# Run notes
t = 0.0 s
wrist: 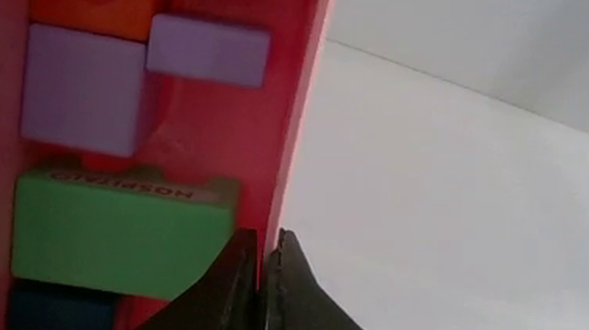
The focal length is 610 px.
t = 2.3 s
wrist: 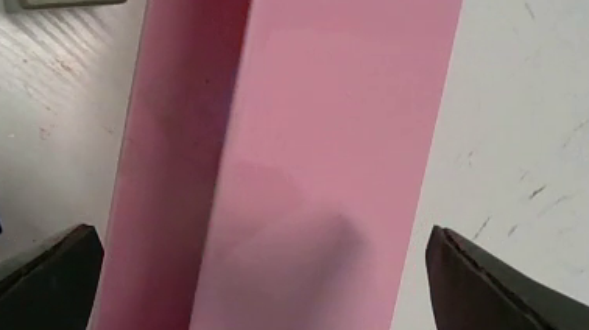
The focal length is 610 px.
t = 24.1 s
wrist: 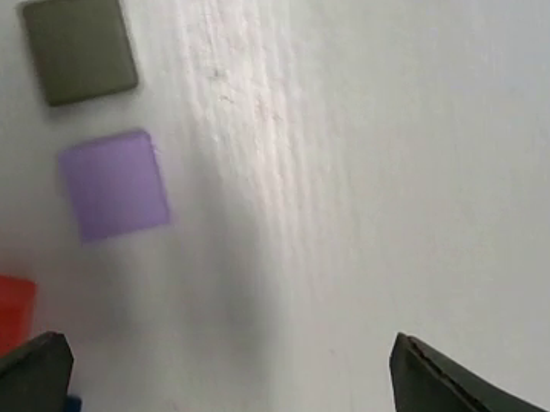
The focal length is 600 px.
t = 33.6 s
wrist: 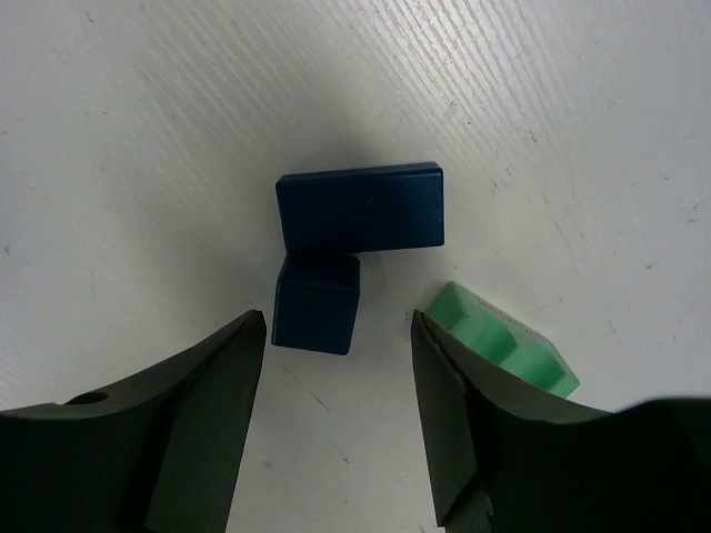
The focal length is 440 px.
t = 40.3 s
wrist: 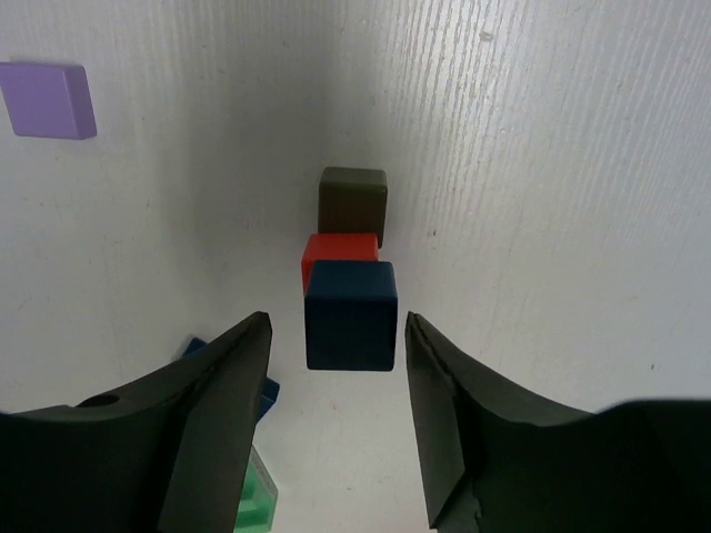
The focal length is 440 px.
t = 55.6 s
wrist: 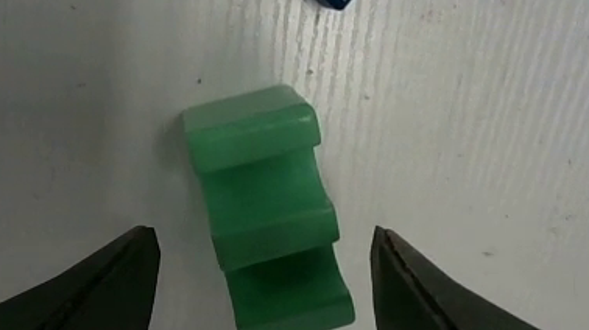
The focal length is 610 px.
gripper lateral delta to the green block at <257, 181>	0.1 centimeters to the left
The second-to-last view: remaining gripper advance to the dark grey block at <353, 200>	5.8 centimeters
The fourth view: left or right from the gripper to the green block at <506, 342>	right
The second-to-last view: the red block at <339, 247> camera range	17.6 centimeters
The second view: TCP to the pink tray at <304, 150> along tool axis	2.4 centimeters
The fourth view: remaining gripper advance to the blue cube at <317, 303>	0.9 centimeters
